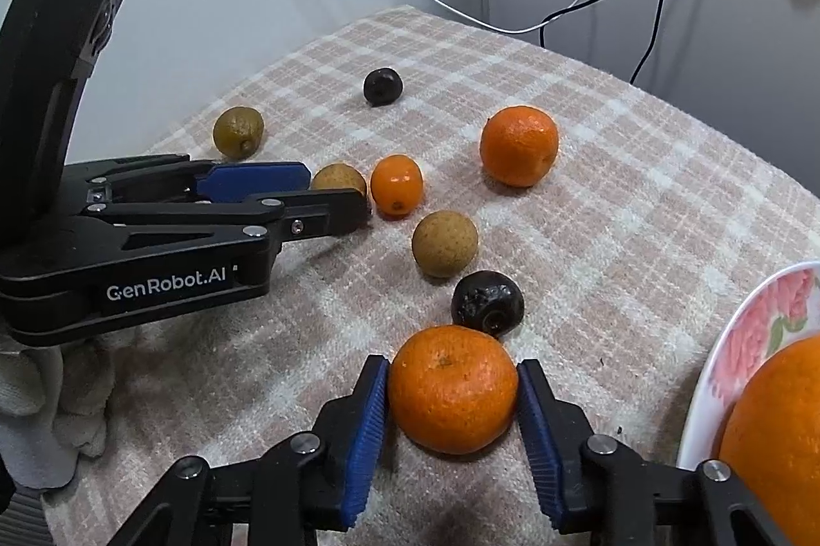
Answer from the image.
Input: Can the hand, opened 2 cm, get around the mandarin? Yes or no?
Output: no
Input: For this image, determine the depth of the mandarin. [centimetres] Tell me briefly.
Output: Around 10.1 cm.
